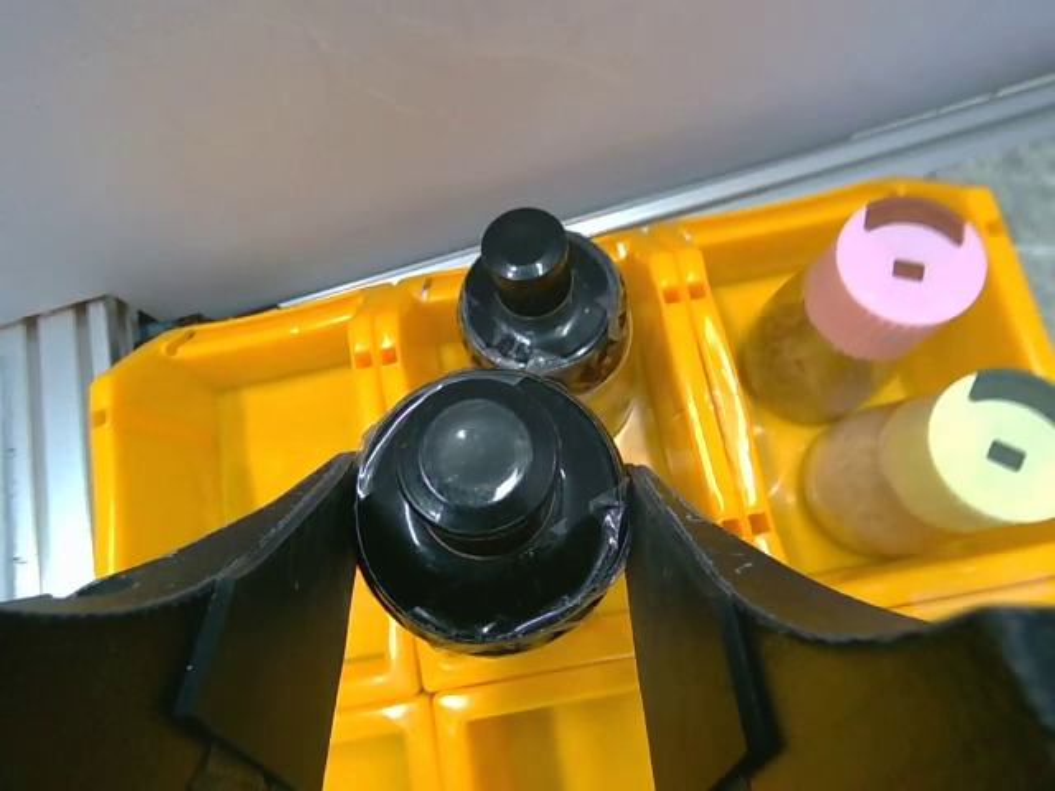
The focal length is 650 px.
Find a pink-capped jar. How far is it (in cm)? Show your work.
Position in the image: (902, 267)
Edge pixels: (815, 262), (906, 353)
Size in the image = sqrt((906 - 815)**2 + (353 - 262)**2) = 129 px
Actual size ~ 4.3 cm
Distance = focal length * actual size / size in the image = 650 * 4.3 / 129 = 21.7 cm
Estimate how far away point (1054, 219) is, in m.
0.32
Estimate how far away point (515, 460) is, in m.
0.11
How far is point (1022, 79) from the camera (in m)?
0.35
